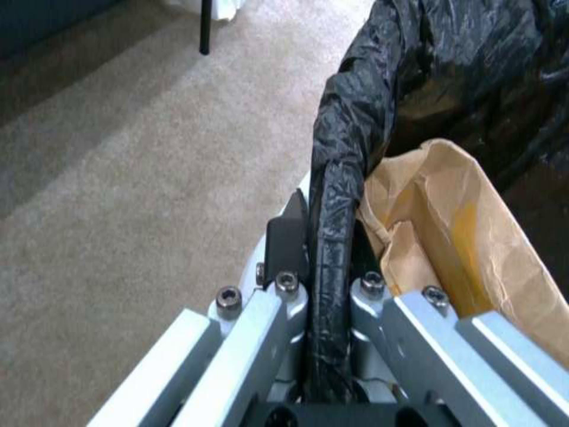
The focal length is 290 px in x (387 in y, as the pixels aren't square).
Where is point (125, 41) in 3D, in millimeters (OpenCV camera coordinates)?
(-371, -296, 678)

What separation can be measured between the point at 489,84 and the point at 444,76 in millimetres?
30

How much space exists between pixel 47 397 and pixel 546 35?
534 millimetres

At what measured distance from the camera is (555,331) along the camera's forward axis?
11.8 centimetres

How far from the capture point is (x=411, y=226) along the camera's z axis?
0.577 feet

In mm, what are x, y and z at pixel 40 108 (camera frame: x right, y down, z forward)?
(-450, -141, 535)

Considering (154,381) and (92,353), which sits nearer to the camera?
(154,381)

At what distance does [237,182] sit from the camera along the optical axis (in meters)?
0.588

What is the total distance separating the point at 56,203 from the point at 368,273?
1.780ft

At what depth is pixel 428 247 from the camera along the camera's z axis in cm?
17.0

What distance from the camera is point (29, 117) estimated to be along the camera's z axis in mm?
521

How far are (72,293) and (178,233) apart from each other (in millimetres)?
162

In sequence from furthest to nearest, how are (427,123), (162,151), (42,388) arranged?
1. (162,151)
2. (42,388)
3. (427,123)

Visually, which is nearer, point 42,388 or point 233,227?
point 42,388

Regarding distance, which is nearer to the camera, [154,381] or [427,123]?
[154,381]

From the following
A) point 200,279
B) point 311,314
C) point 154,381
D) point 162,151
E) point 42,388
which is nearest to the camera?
point 154,381

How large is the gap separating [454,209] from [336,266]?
0.311 ft

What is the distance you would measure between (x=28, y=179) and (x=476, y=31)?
607 mm

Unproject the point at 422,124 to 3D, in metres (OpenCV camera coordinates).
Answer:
(0.076, -0.035, 0.160)

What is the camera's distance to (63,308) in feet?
1.328

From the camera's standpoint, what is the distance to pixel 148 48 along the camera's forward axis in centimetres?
68.9

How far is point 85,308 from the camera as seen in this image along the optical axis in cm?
41.3

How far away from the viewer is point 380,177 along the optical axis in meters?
0.159
